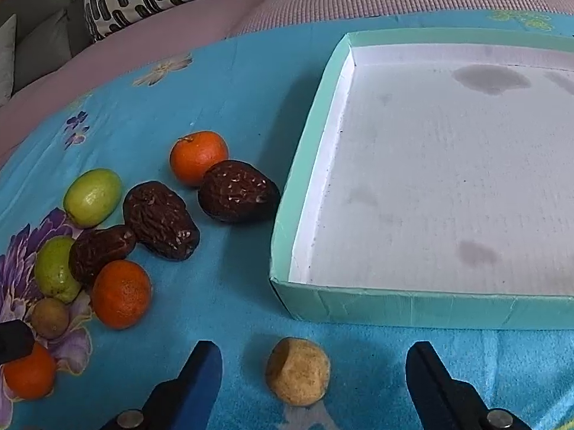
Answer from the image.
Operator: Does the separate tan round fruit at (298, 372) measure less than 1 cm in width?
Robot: no
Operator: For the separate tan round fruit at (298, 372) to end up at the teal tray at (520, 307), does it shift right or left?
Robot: right
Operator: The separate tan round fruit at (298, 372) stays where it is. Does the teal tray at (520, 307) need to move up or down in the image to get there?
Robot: down
